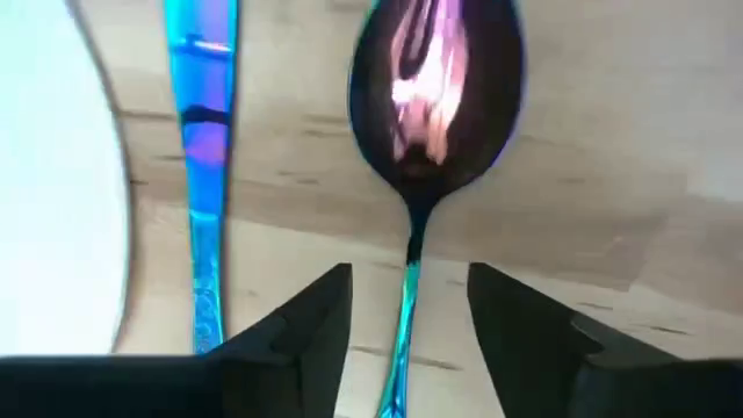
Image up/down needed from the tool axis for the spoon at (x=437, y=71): Up.
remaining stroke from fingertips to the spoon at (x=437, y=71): 1.2 centimetres.
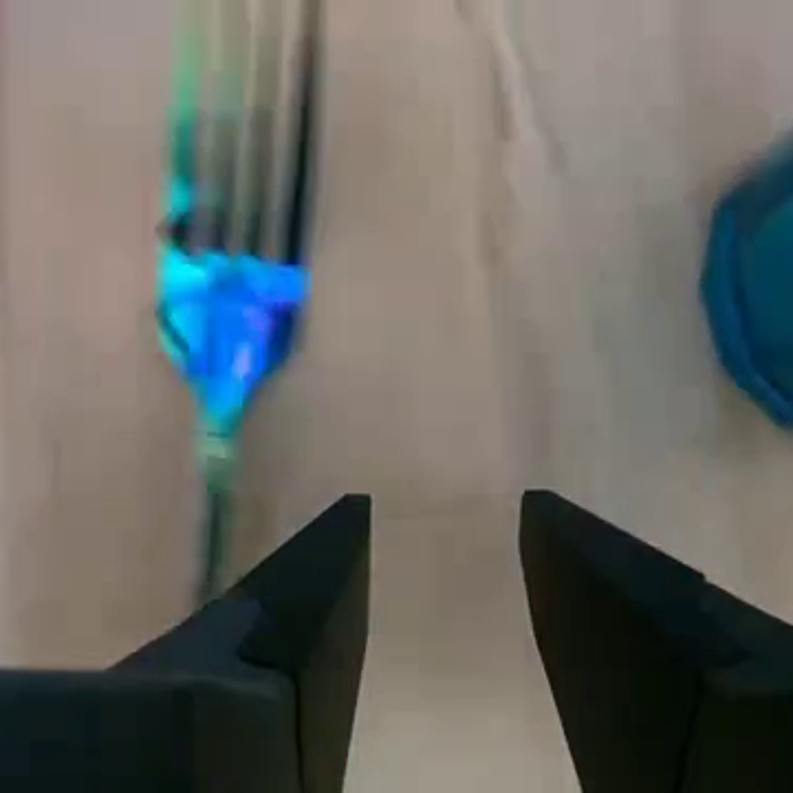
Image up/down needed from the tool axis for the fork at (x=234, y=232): Up.
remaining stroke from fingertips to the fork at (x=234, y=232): 3.0 centimetres.
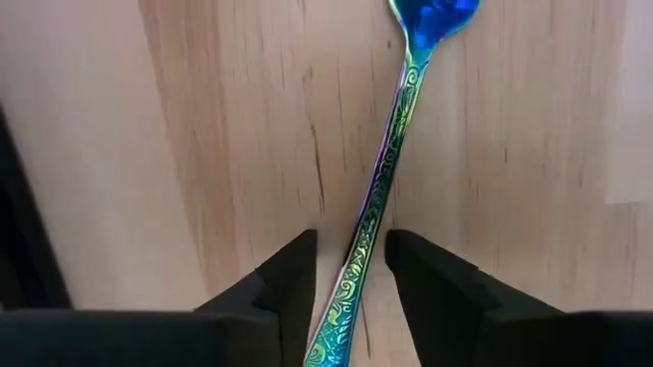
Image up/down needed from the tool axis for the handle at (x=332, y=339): Down.
